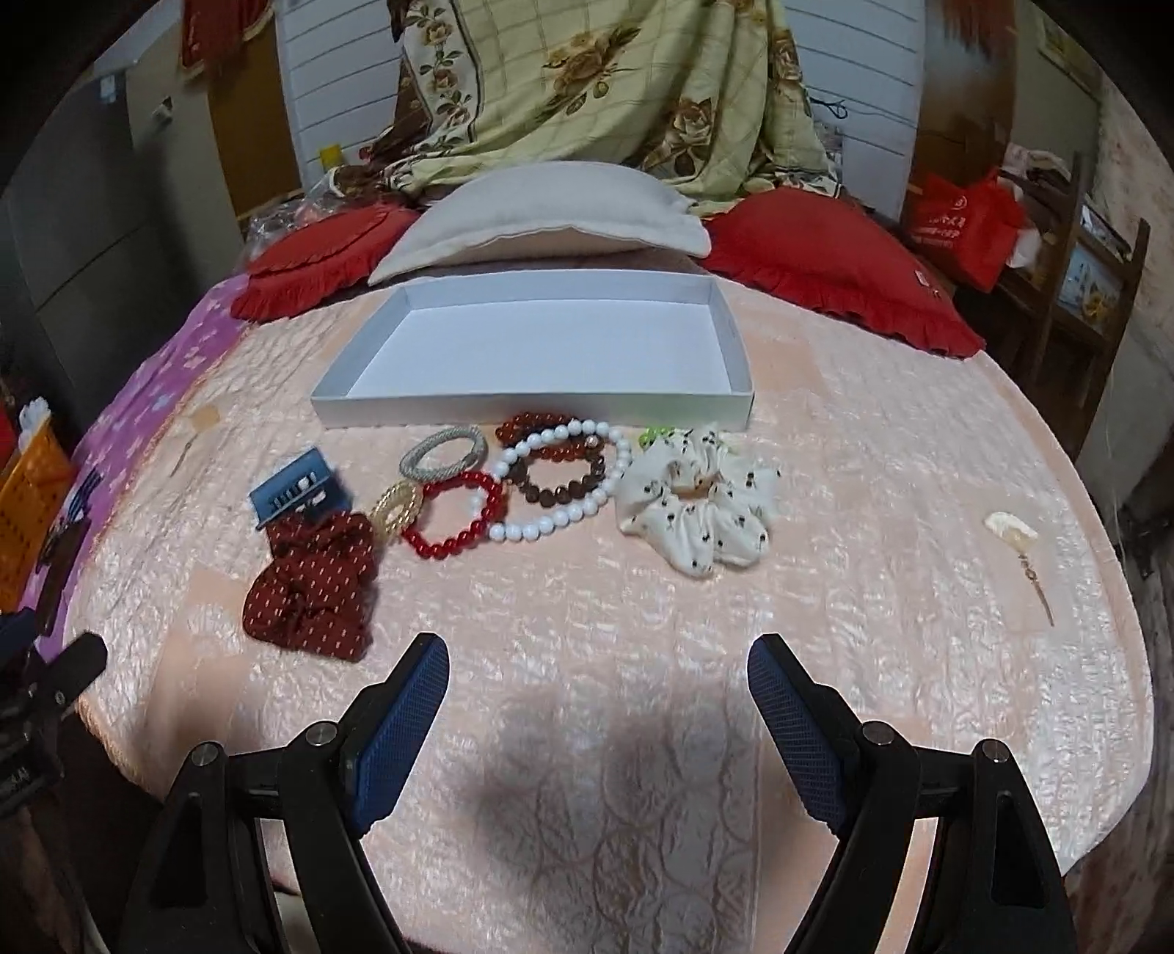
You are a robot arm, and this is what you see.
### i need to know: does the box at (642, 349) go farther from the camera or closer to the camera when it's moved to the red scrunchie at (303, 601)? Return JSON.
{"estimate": "closer"}

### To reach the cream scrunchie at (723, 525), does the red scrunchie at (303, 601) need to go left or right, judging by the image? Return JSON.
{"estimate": "right"}

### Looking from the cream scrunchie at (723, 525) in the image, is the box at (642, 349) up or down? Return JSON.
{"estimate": "up"}

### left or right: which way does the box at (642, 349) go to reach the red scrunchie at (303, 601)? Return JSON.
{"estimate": "left"}

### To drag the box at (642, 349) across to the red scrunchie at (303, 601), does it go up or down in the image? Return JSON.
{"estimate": "down"}

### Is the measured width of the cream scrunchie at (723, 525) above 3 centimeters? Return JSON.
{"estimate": true}

